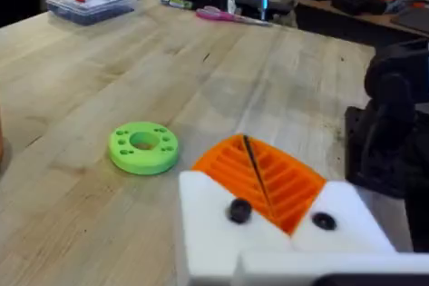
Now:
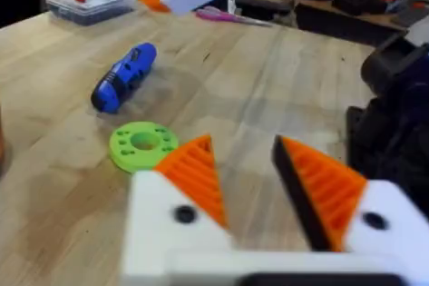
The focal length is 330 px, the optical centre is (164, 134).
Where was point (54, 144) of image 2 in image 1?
[53, 144]
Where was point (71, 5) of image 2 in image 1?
[71, 5]
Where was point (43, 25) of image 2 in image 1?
[42, 25]
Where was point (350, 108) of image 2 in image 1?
[349, 108]
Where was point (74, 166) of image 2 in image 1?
[73, 166]
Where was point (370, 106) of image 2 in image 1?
[368, 107]
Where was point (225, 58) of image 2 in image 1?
[224, 58]
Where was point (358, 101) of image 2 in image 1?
[357, 101]
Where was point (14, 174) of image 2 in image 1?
[13, 174]
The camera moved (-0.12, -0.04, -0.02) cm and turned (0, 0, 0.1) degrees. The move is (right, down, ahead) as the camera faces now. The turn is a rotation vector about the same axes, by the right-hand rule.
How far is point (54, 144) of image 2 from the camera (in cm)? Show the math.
Match in image 1: (53, 144)
Lens distortion: small
Corrected for the turn = (53, 144) rotated by (0, 0, -0.1) degrees = (53, 144)
Shift in x = 53 - 54 = -1 px, too small to triangulate
Depth ≈ 42.3 cm
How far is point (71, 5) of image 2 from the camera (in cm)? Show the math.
Match in image 1: (71, 5)
Lens distortion: small
Corrected for the turn = (71, 5) rotated by (0, 0, -0.1) degrees = (71, 5)
Shift in x = 71 - 71 = 0 px, too small to triangulate
Depth ≈ 76.3 cm
